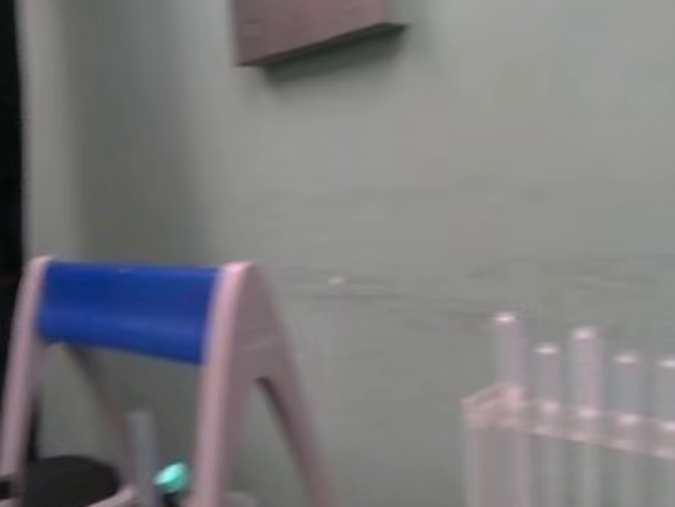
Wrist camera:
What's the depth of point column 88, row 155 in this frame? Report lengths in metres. 1.334
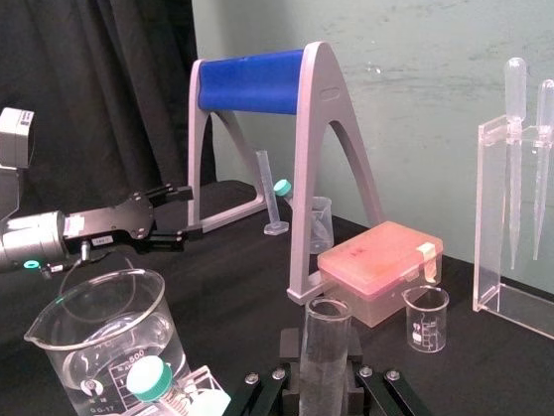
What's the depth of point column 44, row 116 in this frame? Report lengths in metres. 1.139
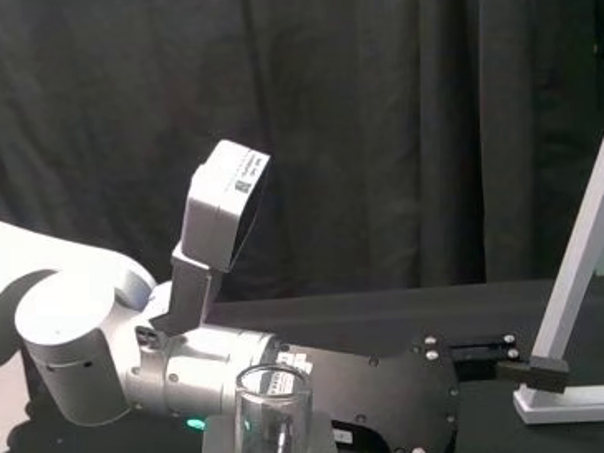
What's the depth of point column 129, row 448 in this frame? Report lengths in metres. 0.504
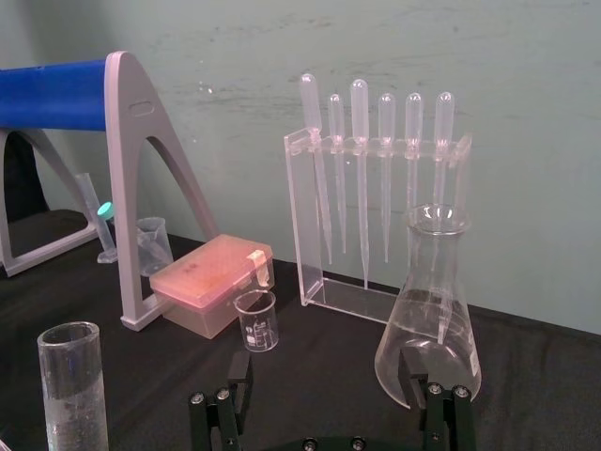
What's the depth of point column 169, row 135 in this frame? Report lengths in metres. 0.402
